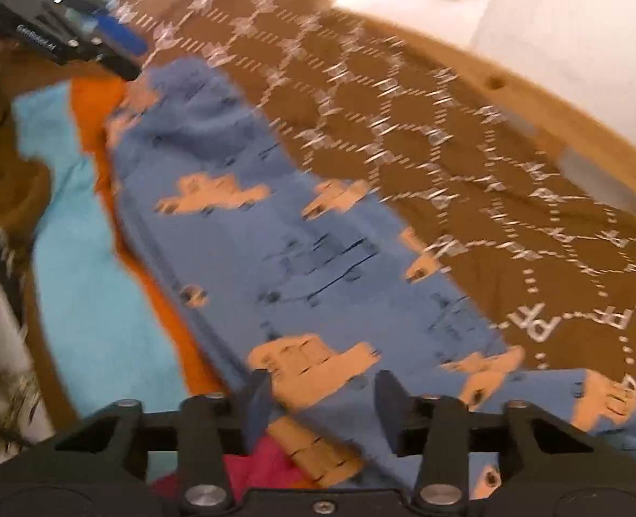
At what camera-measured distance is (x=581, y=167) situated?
45.9 centimetres

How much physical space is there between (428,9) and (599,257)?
531 mm

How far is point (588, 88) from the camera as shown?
18.41 inches

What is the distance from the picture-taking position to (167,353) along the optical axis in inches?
7.08

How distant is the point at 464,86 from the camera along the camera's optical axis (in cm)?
53.2

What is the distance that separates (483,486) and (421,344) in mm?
103

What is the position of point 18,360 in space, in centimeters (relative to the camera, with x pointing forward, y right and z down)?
(14.0, -13.7, 4.4)

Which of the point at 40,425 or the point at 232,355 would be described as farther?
the point at 232,355

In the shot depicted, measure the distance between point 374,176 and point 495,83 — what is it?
0.920ft

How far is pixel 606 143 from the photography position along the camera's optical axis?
422 millimetres

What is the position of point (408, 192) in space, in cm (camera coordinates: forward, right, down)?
(40.0, 9.3, -6.8)

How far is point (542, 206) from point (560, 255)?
4.03 inches

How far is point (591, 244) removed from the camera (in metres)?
0.363

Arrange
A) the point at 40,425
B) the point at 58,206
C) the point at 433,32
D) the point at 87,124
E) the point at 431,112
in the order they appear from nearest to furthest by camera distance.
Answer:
1. the point at 40,425
2. the point at 58,206
3. the point at 87,124
4. the point at 431,112
5. the point at 433,32

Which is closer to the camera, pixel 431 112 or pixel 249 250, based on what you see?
pixel 249 250

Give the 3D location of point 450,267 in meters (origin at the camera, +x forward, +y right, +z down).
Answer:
(0.313, 0.107, 0.006)

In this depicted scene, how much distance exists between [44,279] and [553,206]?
488mm

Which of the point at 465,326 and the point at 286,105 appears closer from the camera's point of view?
the point at 465,326

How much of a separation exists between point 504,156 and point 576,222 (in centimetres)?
14.1

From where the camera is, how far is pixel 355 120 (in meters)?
0.484

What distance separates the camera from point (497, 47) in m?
0.549

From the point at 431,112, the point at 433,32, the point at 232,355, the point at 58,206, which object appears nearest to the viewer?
the point at 232,355

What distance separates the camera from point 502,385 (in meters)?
0.199
